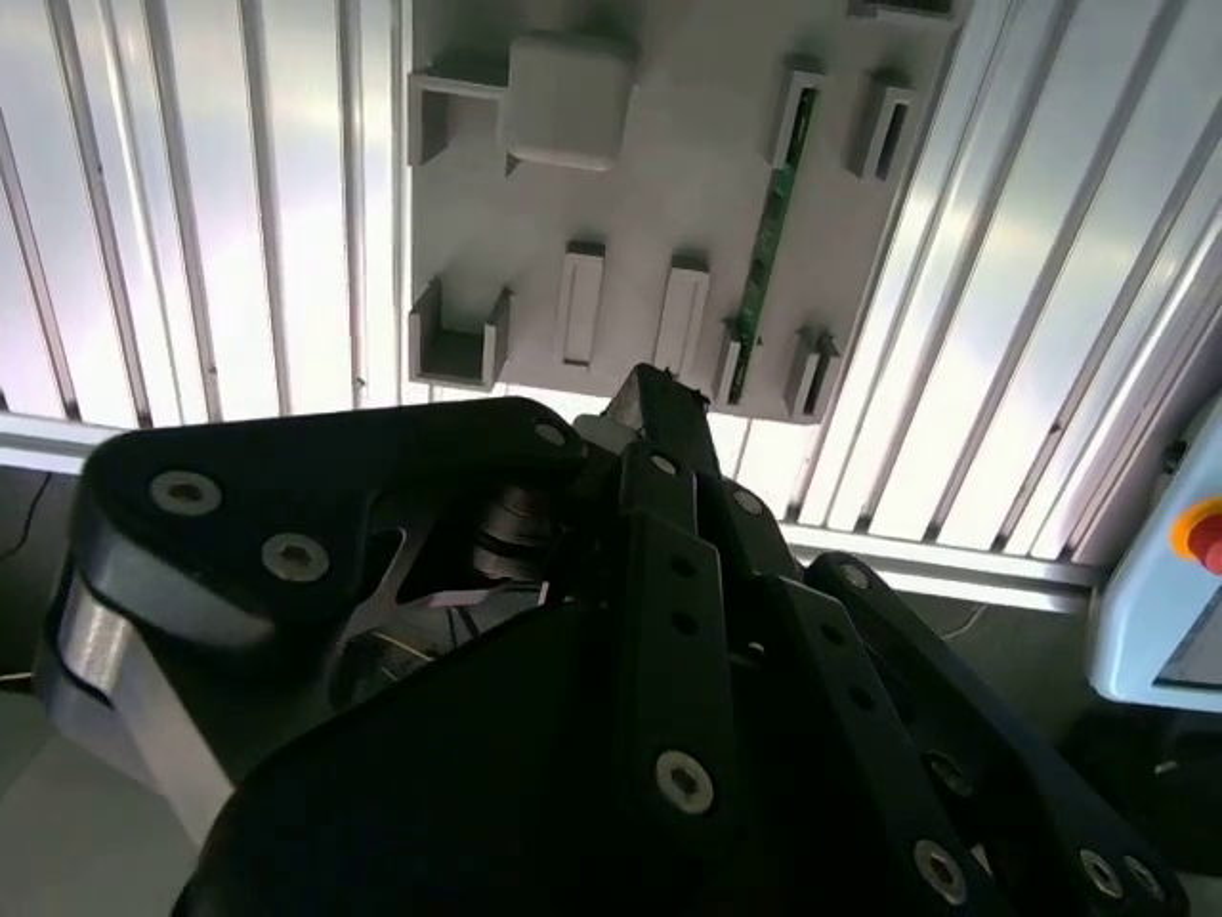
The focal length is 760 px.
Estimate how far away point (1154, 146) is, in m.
0.312
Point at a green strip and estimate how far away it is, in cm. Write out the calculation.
Location: (783, 176)
Endpoints: (729, 390), (805, 90)
Span in pixels = √((805 - 729)² + (390 - 90)²) = 309 px
Physical span ≈ 12.8 cm
Distance from the camera = focal length · physical span / span in pixels = 760 · 12.8 / 309 = 31.5 cm
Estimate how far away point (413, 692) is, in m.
0.071
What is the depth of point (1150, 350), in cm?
35.9
